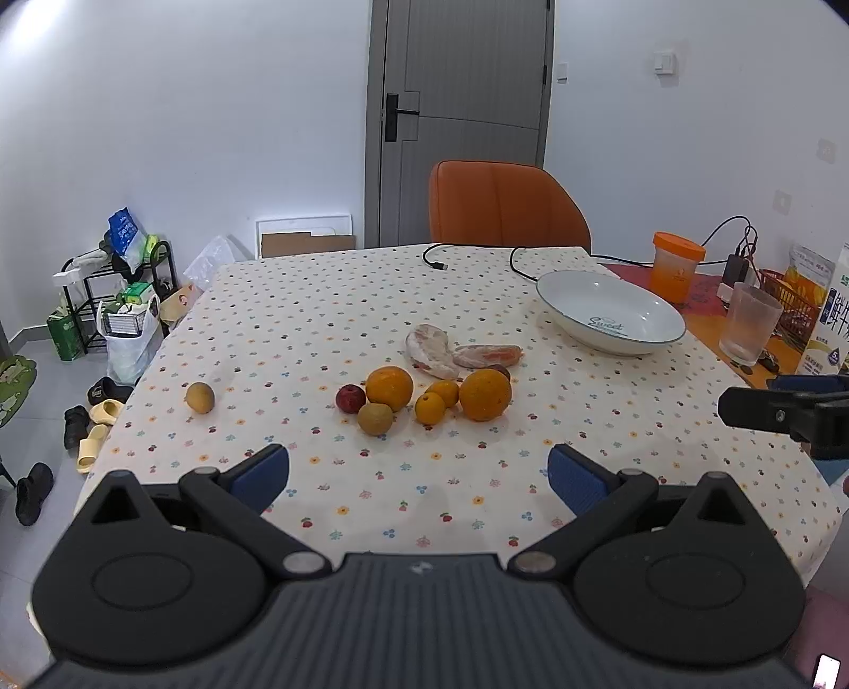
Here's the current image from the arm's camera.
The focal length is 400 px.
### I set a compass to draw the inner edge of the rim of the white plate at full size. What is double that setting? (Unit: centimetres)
19.9

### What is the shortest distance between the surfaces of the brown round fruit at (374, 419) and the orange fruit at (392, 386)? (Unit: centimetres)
1.3

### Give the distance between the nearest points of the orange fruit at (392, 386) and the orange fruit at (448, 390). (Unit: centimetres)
1.5

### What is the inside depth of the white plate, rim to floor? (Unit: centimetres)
3.4

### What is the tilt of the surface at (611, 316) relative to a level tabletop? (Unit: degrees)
4

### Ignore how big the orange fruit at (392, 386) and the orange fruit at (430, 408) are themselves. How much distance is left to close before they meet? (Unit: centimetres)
0.9

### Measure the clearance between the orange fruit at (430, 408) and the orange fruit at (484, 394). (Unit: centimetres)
1.3

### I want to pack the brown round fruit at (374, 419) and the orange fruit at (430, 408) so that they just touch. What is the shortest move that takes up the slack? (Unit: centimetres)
2.1

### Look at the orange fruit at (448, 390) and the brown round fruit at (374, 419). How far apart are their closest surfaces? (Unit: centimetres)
4.4

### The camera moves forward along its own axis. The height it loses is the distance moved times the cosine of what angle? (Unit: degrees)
59

